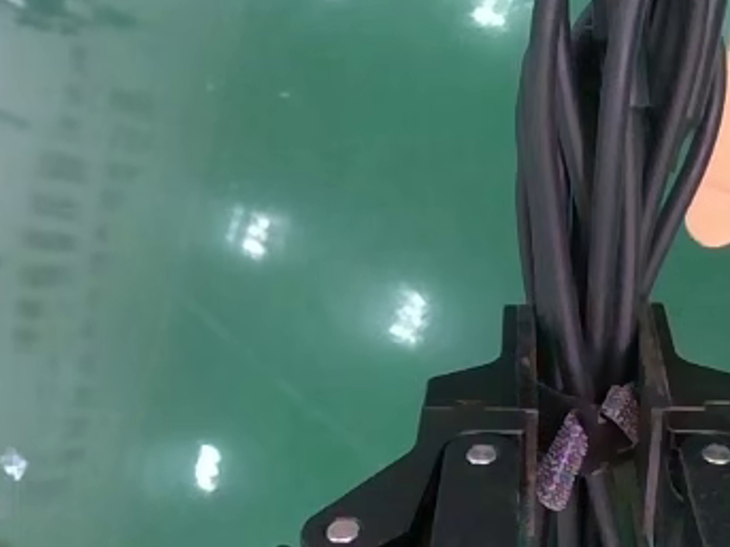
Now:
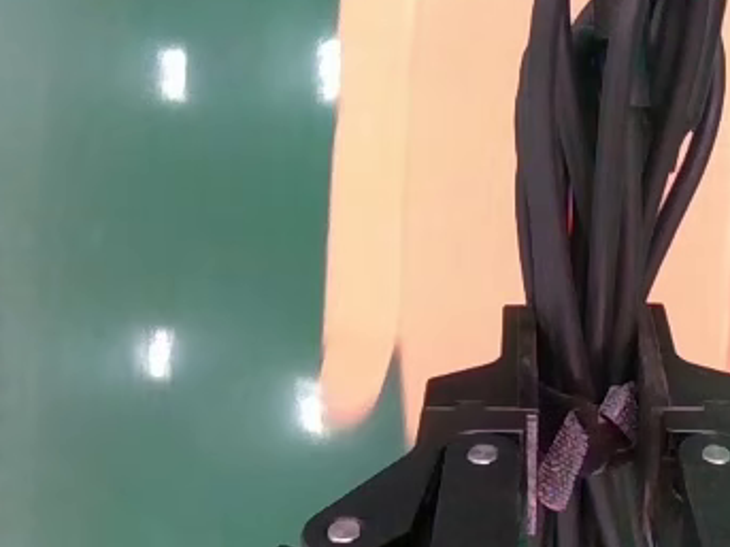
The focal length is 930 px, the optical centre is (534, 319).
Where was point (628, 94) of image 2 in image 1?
moved
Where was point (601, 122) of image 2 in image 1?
moved
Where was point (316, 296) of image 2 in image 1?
hidden
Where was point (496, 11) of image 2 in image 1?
out of view
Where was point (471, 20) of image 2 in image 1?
out of view
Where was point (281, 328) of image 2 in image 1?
hidden
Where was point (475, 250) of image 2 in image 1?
out of view
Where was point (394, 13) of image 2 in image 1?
out of view
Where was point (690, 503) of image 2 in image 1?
on the gripper
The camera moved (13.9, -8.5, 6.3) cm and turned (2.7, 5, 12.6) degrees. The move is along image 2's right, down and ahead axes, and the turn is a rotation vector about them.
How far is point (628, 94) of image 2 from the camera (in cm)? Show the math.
Match in image 1: it moved, so can't triangulate
Depth: about 14.9 cm
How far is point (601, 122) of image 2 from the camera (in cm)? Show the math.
Match in image 1: it moved, so can't triangulate
Depth: about 15.0 cm
